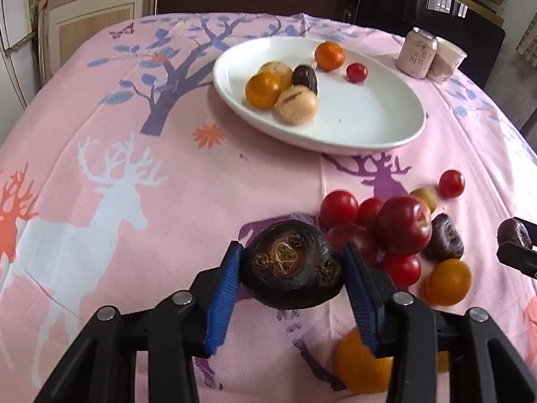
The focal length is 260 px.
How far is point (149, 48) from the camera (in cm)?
35.0
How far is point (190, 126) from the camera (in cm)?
24.4
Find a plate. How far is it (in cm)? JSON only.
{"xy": [381, 133], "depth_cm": 28.0}
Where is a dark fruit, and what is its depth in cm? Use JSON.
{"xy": [291, 272], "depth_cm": 10.4}
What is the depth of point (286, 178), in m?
0.223
